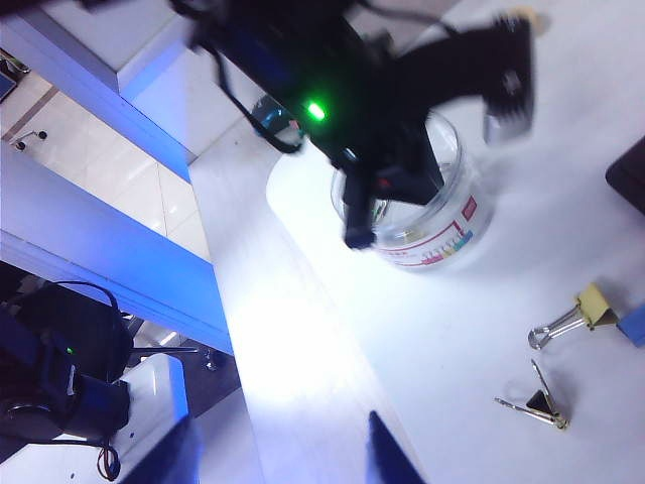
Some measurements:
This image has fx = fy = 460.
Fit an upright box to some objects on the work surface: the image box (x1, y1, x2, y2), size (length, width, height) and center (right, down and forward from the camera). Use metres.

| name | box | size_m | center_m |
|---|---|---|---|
| black binder clip | [495, 360, 568, 430] | [0.027, 0.024, 0.024] | [0.119, 0.088, 0.245] |
| yellow binder clip | [528, 283, 619, 350] | [0.047, 0.022, 0.018] | [0.139, 0.046, 0.259] |

